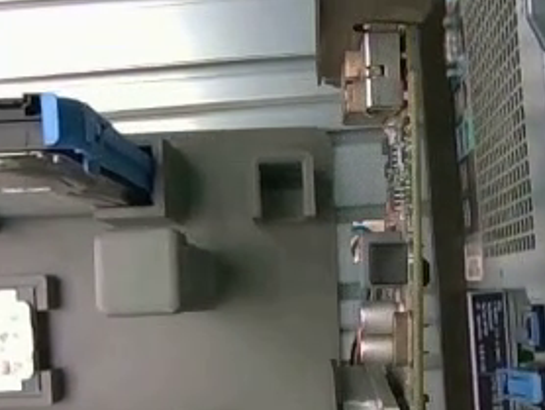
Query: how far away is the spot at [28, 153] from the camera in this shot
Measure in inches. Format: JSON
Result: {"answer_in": 10}
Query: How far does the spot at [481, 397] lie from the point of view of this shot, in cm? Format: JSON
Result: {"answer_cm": 37}
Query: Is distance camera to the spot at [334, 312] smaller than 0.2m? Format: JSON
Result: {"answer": false}
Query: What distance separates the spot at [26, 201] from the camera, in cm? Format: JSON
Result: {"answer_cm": 34}
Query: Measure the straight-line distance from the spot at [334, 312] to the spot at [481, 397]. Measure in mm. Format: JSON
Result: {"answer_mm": 85}
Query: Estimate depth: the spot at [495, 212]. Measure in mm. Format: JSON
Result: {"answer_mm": 311}
